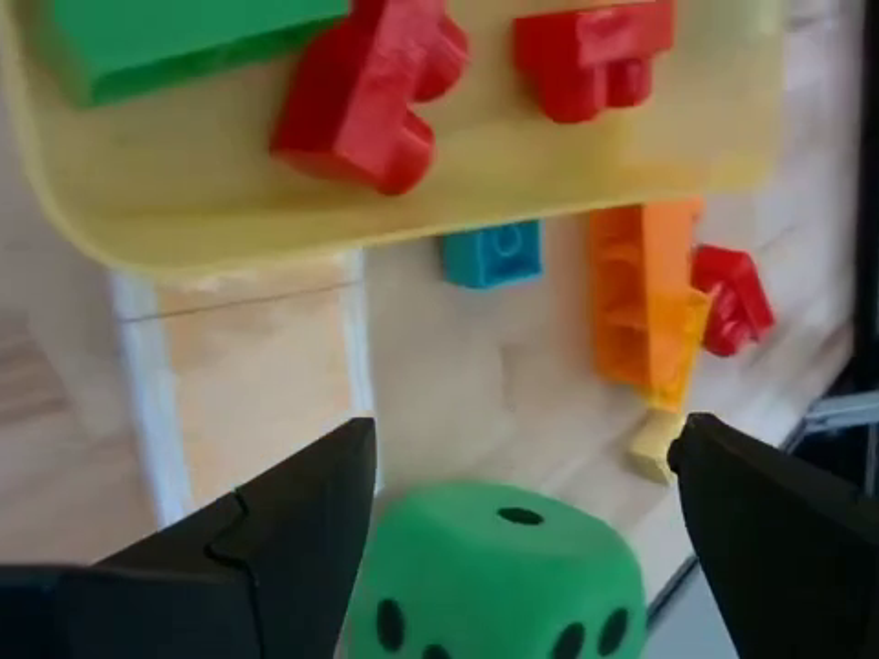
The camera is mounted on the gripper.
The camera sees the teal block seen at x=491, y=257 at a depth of 21.7 cm.
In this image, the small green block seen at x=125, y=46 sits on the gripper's left.
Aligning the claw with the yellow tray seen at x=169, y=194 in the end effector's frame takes 9.1 cm left and 3.7 cm up.
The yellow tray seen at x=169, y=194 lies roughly 11.7 cm from the fingertips.
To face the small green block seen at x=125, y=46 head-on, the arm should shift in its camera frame up.
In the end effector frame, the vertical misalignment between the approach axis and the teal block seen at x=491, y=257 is 0.8 cm up.
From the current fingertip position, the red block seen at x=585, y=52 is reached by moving 3.0 cm right, 7.8 cm up and 13.3 cm forward.
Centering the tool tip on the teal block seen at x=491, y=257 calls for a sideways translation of 0.3 cm left.
